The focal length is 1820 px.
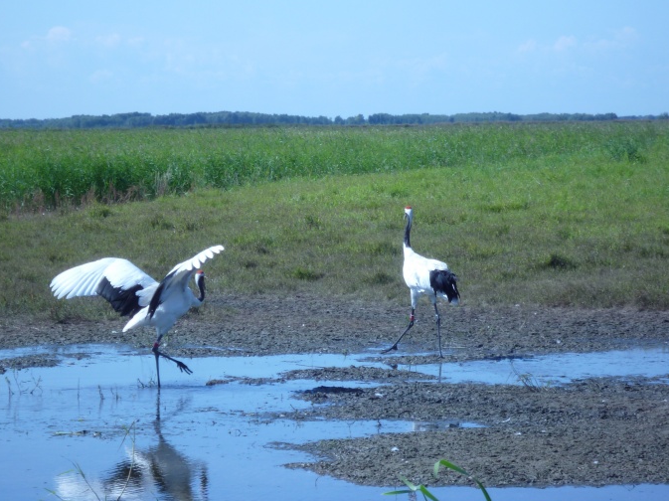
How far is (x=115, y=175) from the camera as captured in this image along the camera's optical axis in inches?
1659

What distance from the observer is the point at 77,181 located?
40584 mm

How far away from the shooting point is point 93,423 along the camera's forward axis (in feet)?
45.7

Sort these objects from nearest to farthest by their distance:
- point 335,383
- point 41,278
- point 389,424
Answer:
point 389,424
point 335,383
point 41,278

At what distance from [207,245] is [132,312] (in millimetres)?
11616

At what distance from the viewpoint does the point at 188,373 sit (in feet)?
55.7

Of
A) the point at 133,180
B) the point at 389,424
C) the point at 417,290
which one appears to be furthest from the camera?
the point at 133,180

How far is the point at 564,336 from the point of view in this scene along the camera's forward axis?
774 inches

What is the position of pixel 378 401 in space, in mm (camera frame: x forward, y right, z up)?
(14584, 351, -1208)

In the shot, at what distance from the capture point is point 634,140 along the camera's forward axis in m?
54.6

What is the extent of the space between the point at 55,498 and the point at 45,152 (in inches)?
1346

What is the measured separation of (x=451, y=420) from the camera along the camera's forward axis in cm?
1362

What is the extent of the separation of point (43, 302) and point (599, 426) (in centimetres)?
1068

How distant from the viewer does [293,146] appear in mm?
59881

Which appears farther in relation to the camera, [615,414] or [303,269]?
[303,269]

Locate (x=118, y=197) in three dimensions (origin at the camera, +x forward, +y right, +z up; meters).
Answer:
(41.21, -4.89, 1.21)

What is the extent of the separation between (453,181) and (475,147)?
18.5 m

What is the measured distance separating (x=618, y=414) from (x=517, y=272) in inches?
458

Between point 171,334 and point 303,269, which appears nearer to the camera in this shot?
point 171,334

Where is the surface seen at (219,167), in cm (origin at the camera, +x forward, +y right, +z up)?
(4862, -308, 222)

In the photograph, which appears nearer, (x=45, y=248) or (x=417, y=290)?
(x=417, y=290)

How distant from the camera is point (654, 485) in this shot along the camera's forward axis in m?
10.9

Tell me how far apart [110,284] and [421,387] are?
3.60 meters
